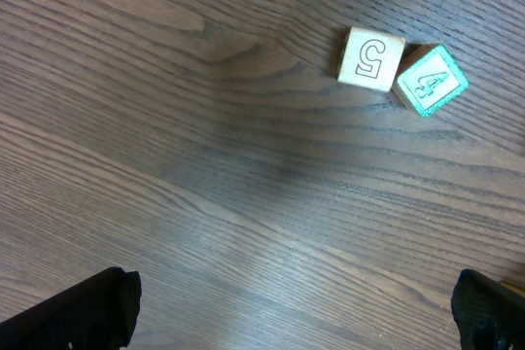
Question: Grasp planning: width of the yellow-faced cube at x=374, y=48?
A. 0.045 metres B. 0.031 metres
Answer: B

Question: distance camera the teal-marked cube at x=431, y=82
A. 0.401 metres B. 0.115 metres C. 0.264 metres D. 0.174 metres
Answer: D

Question: Compute the depth of the yellow-faced cube at x=374, y=48 in camera coordinates.
A. 0.338 metres B. 0.663 metres C. 0.172 metres
Answer: C

